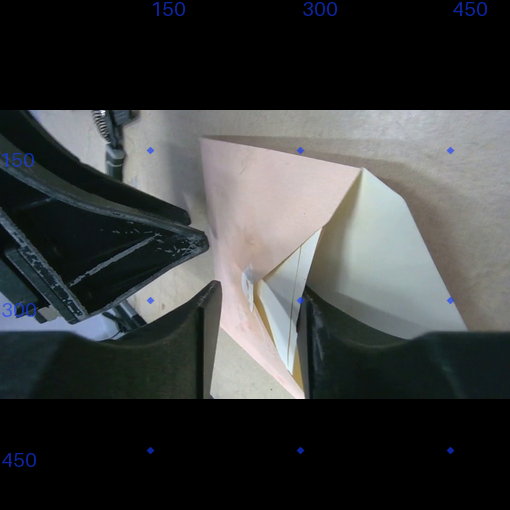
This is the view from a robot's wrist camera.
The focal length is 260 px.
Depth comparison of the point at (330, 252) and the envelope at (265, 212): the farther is the envelope at (265, 212).
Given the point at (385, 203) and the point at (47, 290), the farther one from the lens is the point at (47, 290).
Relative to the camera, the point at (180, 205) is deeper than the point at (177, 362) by 13.4 cm.
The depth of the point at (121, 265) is 14.9 cm.
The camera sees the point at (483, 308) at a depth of 9.3 cm.
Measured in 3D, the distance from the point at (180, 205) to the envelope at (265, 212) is 9.9 cm.
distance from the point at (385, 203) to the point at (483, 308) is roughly 5.1 cm
